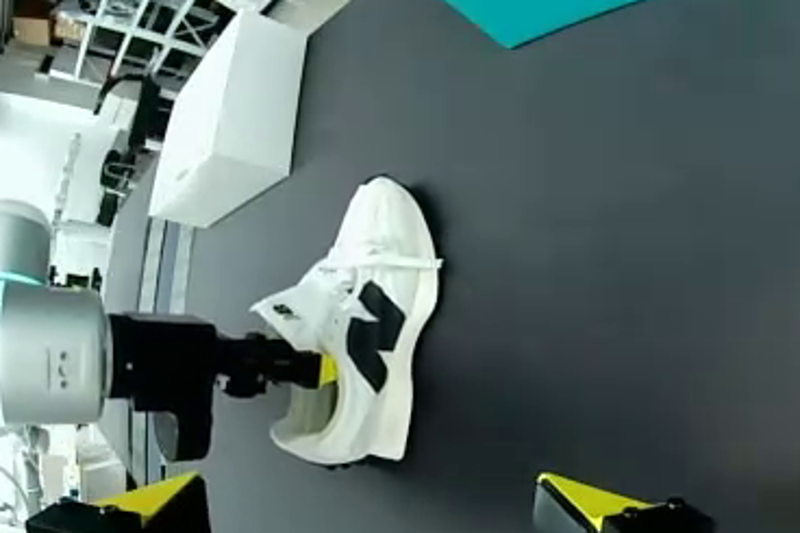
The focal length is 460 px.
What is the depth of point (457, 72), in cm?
44.5
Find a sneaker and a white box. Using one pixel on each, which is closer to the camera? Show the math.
Sneaker: pixel (364, 303), depth ~ 41.3 cm
White box: pixel (227, 149), depth ~ 62.2 cm
Depths: 41.3 < 62.2
Answer: sneaker
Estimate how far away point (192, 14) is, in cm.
344.5
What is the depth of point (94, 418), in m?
0.258
